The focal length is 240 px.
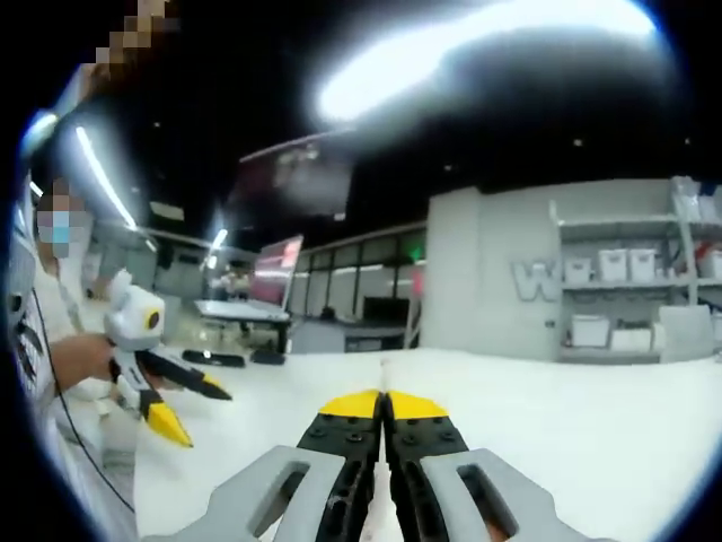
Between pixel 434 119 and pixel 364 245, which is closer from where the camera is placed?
pixel 434 119

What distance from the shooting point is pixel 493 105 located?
5.386 feet

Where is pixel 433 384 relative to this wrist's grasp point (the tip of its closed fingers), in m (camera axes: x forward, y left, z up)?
(0.428, -0.133, -0.206)

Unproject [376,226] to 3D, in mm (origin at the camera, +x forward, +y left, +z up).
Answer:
(4505, 7, 1043)

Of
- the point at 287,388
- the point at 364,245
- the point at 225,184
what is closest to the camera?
the point at 287,388

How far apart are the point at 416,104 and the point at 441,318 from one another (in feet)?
7.72

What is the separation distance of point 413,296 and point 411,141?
1855mm

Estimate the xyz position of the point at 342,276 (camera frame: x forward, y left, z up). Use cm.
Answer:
(491.3, 70.4, 10.2)

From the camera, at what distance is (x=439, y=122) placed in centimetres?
203.5

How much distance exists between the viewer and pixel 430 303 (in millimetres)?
2857

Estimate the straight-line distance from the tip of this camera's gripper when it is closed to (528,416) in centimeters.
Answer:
37.6

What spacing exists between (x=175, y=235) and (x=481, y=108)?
564.2 centimetres

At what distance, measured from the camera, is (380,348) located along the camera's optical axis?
2.59 metres

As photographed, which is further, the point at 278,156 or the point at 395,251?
the point at 395,251

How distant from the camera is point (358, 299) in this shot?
454.3 centimetres

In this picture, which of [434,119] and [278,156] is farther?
[434,119]

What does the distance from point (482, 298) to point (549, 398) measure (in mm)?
2389

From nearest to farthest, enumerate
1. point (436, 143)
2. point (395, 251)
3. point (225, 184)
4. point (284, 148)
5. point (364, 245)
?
point (284, 148) → point (436, 143) → point (225, 184) → point (395, 251) → point (364, 245)

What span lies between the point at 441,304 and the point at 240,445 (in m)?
2.73

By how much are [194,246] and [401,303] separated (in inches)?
174.83

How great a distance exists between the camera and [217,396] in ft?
0.80

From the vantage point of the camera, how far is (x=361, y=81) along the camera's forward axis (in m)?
1.43

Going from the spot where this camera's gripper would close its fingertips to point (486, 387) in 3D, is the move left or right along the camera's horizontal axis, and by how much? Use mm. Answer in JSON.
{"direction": "right", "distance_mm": 267}

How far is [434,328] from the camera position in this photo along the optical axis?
2.76m

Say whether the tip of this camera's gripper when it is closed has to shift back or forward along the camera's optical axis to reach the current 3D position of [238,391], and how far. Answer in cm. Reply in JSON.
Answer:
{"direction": "forward", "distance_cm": 21.5}

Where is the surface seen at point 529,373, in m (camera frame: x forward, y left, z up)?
(0.646, -0.516, -0.311)

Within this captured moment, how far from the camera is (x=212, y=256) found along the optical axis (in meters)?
4.30
